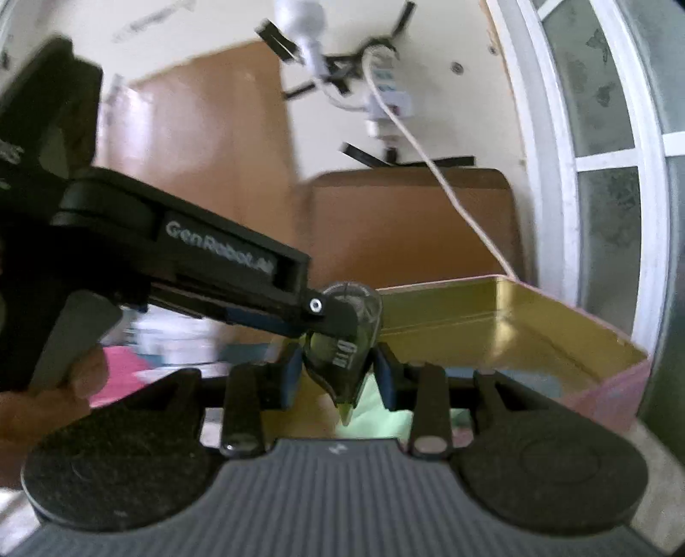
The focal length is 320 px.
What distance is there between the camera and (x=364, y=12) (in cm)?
40.5

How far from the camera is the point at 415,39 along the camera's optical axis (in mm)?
409

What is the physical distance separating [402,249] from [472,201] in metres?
0.126

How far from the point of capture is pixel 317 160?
18.52 inches

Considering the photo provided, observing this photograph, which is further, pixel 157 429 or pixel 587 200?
pixel 587 200

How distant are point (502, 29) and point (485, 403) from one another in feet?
1.996

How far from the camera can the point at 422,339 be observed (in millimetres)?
392

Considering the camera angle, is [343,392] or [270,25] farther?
[270,25]

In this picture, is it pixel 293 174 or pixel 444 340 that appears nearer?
pixel 444 340

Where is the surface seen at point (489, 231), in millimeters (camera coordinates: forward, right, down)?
(425, 226, -65)

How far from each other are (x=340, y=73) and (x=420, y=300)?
369 mm

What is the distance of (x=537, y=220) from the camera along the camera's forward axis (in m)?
0.434

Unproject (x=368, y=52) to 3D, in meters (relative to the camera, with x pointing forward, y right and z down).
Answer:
(0.380, 0.048, -0.324)

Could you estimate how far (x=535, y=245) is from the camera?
446mm

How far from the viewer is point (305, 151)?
0.469m

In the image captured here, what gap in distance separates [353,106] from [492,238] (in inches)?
11.25

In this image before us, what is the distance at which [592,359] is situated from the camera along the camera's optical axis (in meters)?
0.212

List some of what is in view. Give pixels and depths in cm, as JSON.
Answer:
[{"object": "dispenser", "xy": [342, 354], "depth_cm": 12.7}]
